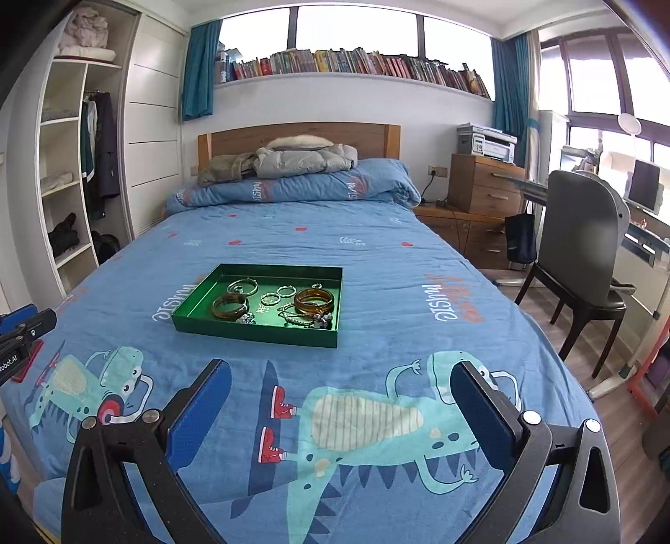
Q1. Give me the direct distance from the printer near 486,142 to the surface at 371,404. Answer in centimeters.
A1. Around 195.3 cm.

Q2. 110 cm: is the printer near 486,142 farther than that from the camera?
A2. Yes.

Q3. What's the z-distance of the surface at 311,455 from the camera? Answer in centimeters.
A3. About 24.3 cm.

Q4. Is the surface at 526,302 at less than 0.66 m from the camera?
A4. No.

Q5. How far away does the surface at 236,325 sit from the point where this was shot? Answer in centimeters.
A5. Depth: 37.9 cm.

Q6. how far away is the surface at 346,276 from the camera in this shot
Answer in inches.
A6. The surface at 346,276 sits about 24.1 in away.

